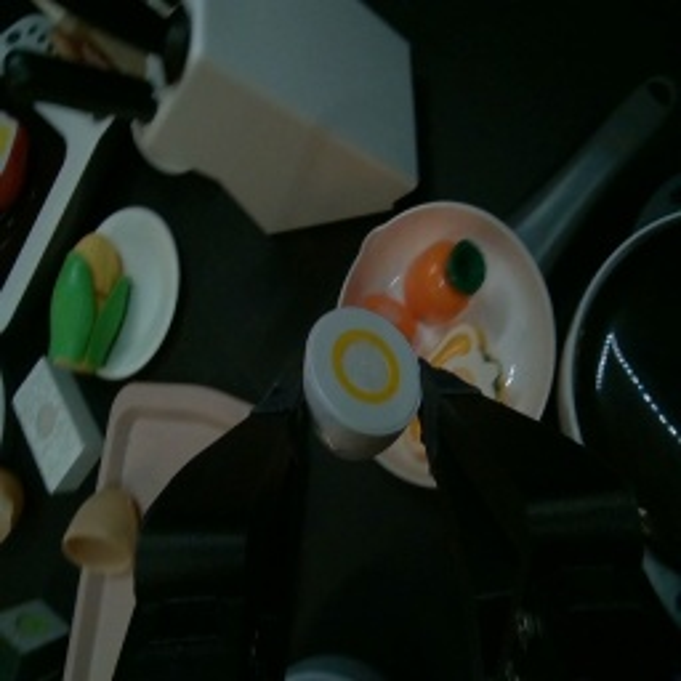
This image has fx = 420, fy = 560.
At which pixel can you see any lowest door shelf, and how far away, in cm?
This photo doesn't show any lowest door shelf.
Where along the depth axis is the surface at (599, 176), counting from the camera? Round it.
23 centimetres
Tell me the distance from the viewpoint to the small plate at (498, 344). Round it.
24 centimetres
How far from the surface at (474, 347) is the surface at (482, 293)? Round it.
3 centimetres
